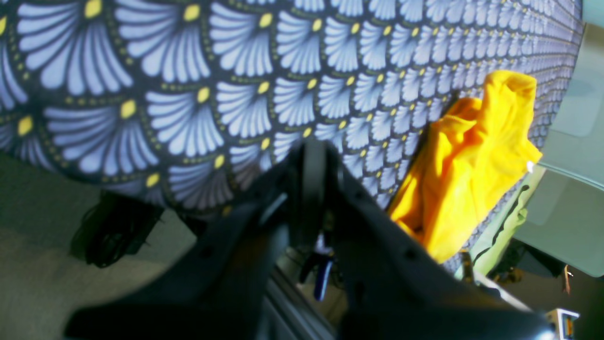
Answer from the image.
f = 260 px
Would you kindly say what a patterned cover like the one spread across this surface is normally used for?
Covering and protecting a surface
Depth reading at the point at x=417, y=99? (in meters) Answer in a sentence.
The range from the camera to the point at x=417, y=99 is 0.213 m.
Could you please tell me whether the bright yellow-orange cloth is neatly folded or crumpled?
Crumpled
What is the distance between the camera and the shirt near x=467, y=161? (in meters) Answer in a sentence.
The distance from the camera to the shirt near x=467, y=161 is 0.236 m.
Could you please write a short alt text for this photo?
A bright yellow-orange cloth lies on a dark blue surface with a white fan pattern and yellow dots, with a dark gripper in the foreground.
